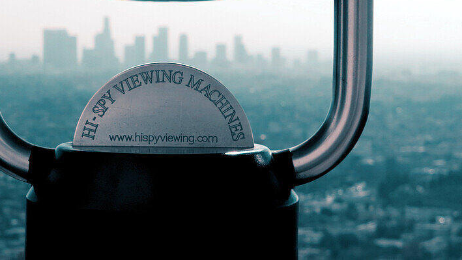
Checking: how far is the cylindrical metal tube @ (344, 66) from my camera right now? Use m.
1.285 m

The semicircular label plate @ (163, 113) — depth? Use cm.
122.4 cm

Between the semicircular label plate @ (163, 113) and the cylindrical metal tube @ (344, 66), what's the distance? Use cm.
22.5 cm

